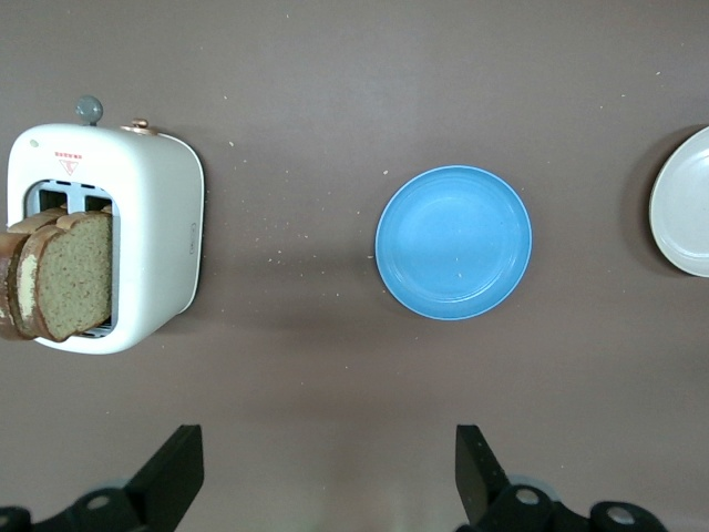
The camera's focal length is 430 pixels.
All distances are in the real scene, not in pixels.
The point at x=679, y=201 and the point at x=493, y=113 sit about 26.6 centimeters from each other.
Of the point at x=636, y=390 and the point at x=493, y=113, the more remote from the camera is the point at x=636, y=390.
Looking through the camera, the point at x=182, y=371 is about 61.0 centimeters away.
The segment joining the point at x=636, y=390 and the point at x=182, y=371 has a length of 65.8 centimeters.
